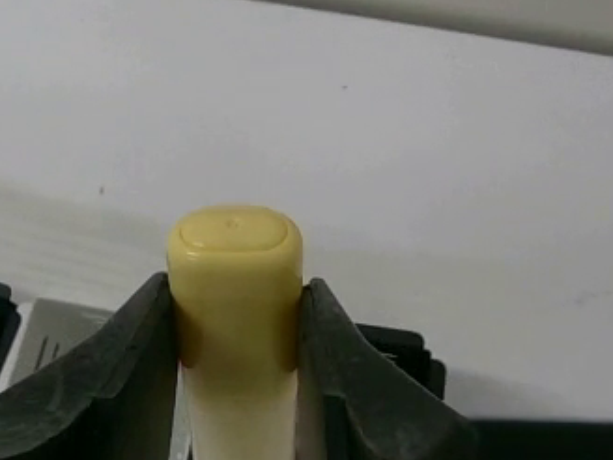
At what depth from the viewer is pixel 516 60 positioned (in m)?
0.43

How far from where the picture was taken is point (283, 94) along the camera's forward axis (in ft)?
1.42

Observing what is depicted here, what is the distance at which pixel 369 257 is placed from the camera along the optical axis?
1.289 ft

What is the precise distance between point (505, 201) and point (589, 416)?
115 millimetres

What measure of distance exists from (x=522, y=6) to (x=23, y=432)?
15.52 inches

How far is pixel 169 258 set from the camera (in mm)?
129

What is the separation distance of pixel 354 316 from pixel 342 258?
3.2 cm

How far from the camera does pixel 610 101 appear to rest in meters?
0.41

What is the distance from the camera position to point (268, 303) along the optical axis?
130 mm

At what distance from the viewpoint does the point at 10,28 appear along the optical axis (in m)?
0.47

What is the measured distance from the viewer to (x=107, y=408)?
3.25 inches

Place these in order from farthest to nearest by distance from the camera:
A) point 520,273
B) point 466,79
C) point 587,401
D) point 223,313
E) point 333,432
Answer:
point 466,79 > point 520,273 > point 587,401 > point 223,313 > point 333,432

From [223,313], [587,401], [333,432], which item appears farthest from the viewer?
[587,401]

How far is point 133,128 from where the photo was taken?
0.43m

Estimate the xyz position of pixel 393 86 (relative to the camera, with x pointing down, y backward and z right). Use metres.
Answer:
(-0.083, -0.428, 0.050)

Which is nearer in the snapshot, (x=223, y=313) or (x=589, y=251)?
(x=223, y=313)

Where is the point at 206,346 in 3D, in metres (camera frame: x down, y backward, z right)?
(0.021, -0.136, -0.019)

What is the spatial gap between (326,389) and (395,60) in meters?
0.37

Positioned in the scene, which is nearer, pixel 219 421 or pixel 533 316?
pixel 219 421

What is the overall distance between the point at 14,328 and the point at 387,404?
23.4 centimetres

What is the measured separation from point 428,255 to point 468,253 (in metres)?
0.02

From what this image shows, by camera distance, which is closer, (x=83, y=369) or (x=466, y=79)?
(x=83, y=369)

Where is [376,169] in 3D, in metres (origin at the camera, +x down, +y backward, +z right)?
(-0.034, -0.410, 0.039)
